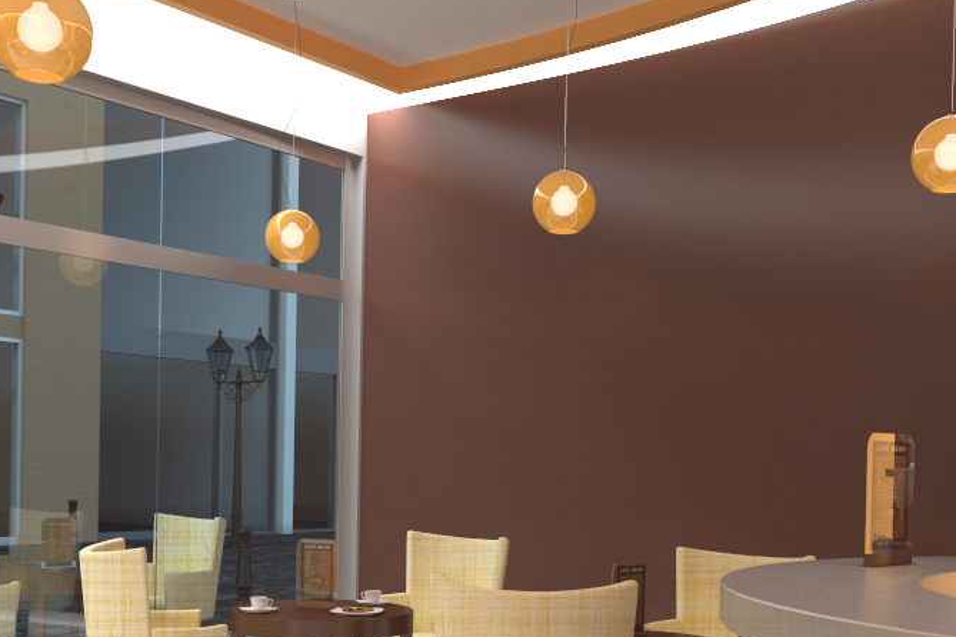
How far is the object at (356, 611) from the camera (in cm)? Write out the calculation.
Endpoints: (330, 612), (383, 610)
Physical size ≈ 25.0 cm
Size in pixels = √((383 - 330)² + (612 - 610)²) = 53 px
Focal length ≈ 1270 px
Depth = focal length · physical size / size in pixels = 1270 · 25.0 / 53 = 599.1 cm
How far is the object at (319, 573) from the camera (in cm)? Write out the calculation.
Endpoints: (315, 538), (315, 599)
Physical size ≈ 29.5 cm
Size in pixels = 599 - 538 = 61 px
Depth = focal length · physical size / size in pixels = 1270 · 29.5 / 61 = 614.2 cm
